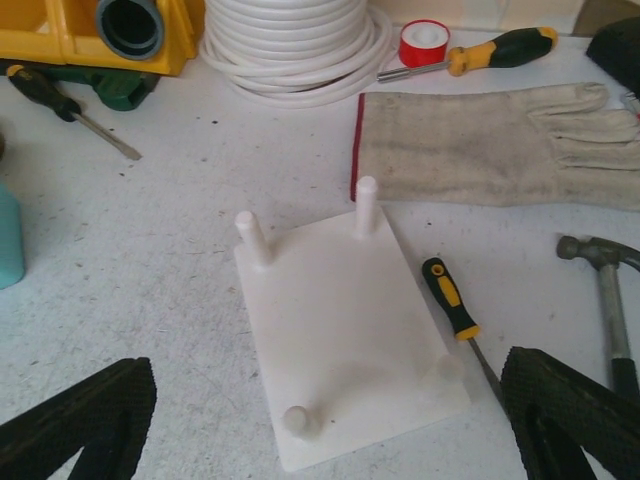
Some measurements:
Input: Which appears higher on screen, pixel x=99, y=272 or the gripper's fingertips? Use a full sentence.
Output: In the 2D image, pixel x=99, y=272 appears higher than the gripper's fingertips.
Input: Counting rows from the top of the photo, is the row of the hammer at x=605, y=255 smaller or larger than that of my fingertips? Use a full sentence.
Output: The row number is smaller for the hammer at x=605, y=255.
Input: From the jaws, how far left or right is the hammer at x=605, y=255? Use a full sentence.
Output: Lining my fingers up with the hammer at x=605, y=255 takes a sideways move of 20.4 cm right.
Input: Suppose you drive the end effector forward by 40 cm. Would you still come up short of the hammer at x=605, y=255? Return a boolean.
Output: False
